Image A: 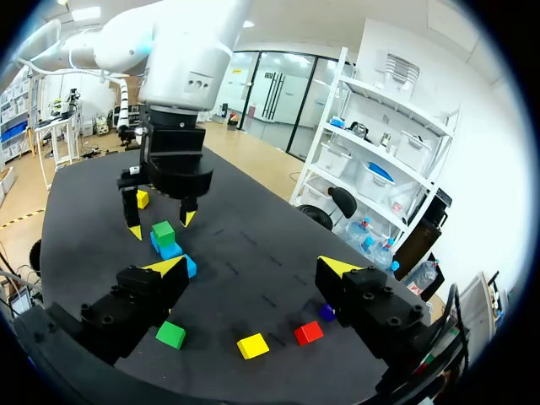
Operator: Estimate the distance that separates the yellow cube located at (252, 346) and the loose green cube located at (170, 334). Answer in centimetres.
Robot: 10.6
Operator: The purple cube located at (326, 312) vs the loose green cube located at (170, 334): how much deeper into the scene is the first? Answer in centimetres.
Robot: 9.3
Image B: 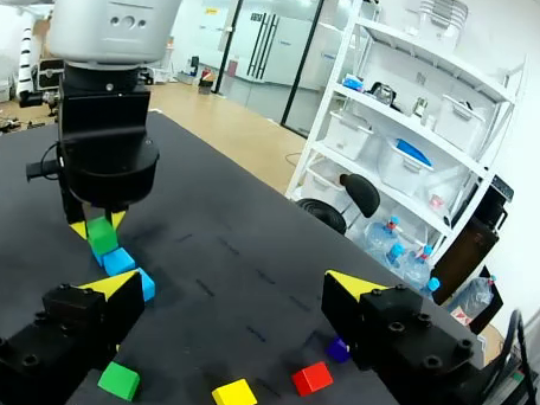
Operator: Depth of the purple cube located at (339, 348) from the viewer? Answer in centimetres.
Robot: 26.7
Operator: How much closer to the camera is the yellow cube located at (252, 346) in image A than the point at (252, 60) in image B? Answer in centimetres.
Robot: 323.4
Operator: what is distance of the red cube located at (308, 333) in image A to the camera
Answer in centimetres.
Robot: 20.0
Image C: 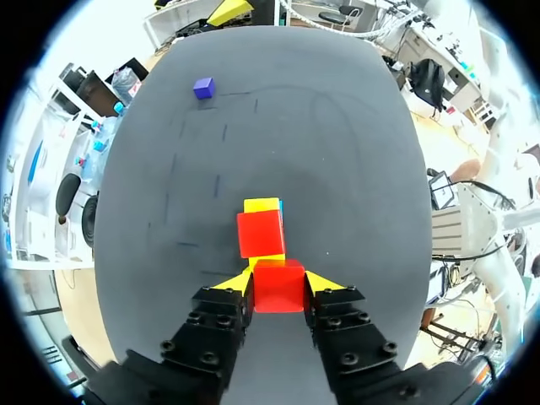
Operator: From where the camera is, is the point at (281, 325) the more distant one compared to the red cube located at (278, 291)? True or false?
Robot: true
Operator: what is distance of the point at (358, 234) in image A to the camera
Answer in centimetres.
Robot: 115.4
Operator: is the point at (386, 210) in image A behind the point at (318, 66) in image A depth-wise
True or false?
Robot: false
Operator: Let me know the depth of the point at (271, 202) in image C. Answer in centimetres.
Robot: 14.9
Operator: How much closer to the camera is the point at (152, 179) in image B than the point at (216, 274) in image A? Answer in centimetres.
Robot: 12.7
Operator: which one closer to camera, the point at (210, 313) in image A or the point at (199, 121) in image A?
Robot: point at (210, 313) in image A
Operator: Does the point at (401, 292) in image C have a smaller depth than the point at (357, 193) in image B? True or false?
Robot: true
